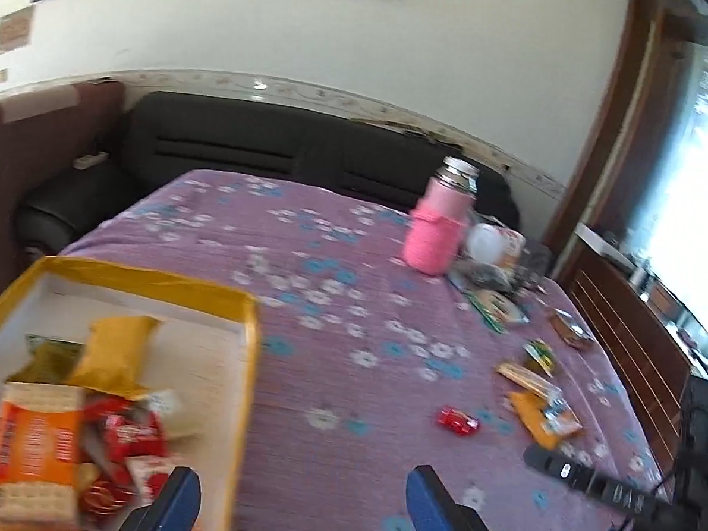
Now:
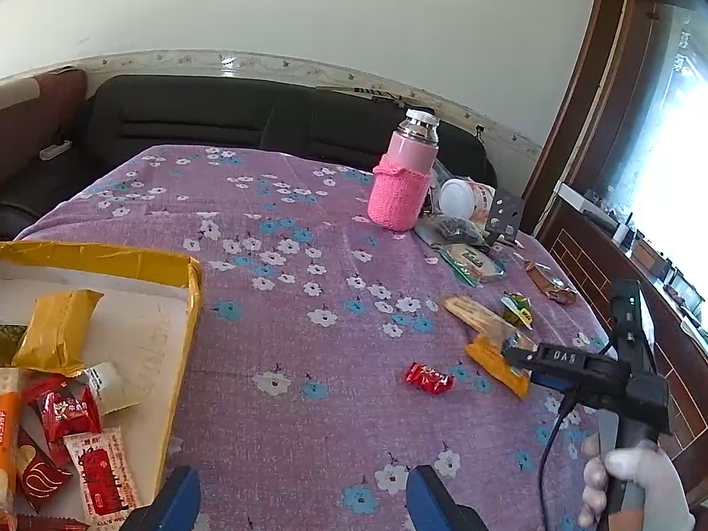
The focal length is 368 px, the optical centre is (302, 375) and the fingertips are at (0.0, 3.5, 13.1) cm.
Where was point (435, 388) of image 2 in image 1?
[464, 430]
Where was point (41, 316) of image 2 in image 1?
[104, 338]
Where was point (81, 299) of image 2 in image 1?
[143, 325]
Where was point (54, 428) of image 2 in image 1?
[118, 449]
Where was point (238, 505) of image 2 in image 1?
[290, 529]
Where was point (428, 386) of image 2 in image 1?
[458, 428]
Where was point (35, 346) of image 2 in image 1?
[97, 367]
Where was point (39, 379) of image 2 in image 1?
[97, 399]
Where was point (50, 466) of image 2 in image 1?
[113, 485]
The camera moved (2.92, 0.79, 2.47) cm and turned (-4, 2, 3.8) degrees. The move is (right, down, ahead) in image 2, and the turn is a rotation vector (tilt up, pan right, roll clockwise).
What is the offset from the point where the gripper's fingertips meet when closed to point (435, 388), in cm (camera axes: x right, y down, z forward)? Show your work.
In image 1: (464, 430)
Lens distortion: too large to triangulate
Estimated depth ≈ 29.5 cm
Right of the camera ≈ 11.2 cm
Down from the camera ≈ 1.2 cm
Offset = (right, down, depth) - fingertips = (11.2, 1.2, 29.5) - (0.0, 3.5, 13.1) = (11.2, -2.3, 16.4) cm
Would closing now pinch that exact spot? no
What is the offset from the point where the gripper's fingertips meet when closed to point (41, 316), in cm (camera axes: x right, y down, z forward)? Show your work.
In image 1: (104, 338)
Lens distortion: too large to triangulate
Estimated depth ≈ 22.0 cm
Right of the camera ≈ -19.3 cm
Down from the camera ≈ -4.4 cm
Offset = (right, down, depth) - fingertips = (-19.3, -4.4, 22.0) - (0.0, 3.5, 13.1) = (-19.3, -7.9, 8.9) cm
Would closing now pinch that exact spot? no
